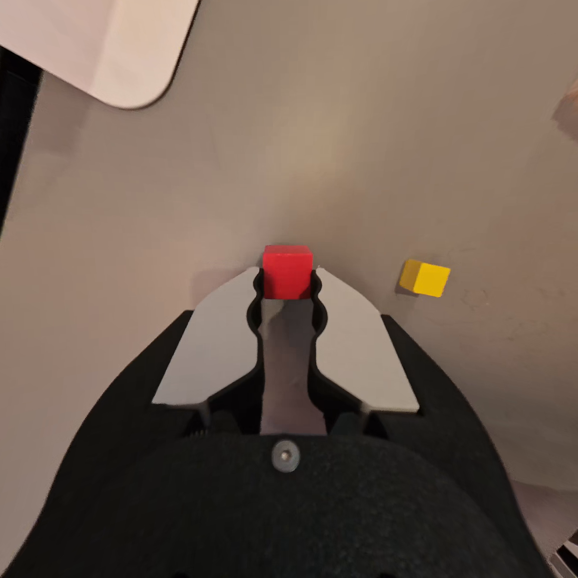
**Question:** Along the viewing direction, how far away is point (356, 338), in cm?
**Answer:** Estimated at 8 cm.

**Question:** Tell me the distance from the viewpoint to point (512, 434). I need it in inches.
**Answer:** 9 in, roughly.

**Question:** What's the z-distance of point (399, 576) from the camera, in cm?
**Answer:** 4 cm or so.

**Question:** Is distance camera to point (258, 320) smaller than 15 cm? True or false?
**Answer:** True.

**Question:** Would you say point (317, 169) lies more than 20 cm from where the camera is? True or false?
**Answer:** False.

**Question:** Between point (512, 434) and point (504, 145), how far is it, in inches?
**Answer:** 10 in

